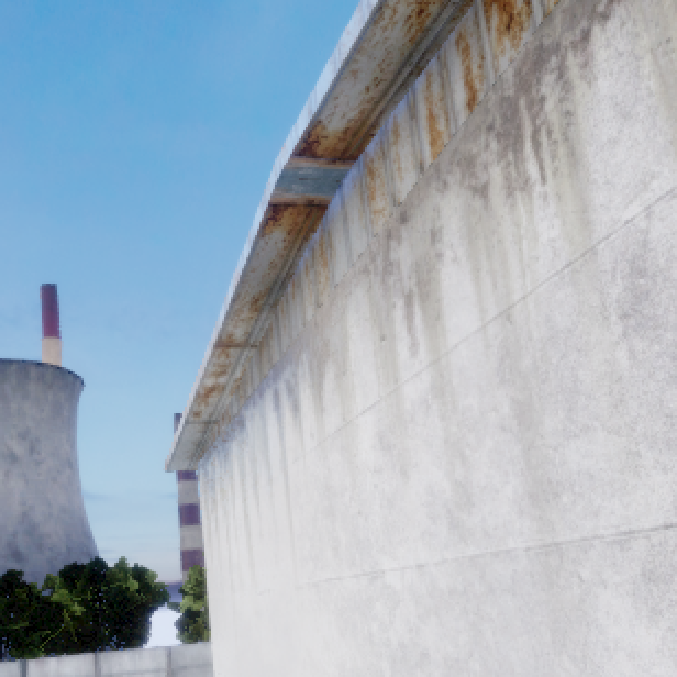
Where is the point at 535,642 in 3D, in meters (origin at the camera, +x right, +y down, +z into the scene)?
(1.10, 1.73, 3.91)

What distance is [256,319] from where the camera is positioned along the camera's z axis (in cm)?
885

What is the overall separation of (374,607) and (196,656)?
24.5m

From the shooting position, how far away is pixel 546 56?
4247 millimetres

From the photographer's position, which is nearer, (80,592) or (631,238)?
(631,238)

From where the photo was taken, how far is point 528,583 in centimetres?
401

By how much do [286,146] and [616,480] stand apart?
13.5 feet

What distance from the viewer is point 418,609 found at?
5138mm

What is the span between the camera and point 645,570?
10.7 feet

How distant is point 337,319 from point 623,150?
3514 mm

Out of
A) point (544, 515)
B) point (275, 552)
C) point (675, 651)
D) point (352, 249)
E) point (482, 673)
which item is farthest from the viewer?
point (275, 552)

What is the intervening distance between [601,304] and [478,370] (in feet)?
3.51

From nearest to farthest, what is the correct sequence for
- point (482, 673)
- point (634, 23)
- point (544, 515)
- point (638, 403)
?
point (638, 403) → point (634, 23) → point (544, 515) → point (482, 673)

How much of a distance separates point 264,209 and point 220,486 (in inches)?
236

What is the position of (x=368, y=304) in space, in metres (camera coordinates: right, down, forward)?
(0.21, -0.23, 6.22)

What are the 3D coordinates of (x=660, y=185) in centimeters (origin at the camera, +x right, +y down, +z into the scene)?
(134, -60, 344)

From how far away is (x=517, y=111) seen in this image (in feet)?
14.6

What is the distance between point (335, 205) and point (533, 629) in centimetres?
434

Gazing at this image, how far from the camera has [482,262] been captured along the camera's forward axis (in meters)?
4.67

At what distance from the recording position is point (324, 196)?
7.03 metres

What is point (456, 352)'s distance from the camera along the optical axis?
4881mm

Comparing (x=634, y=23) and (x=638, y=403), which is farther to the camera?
(x=634, y=23)
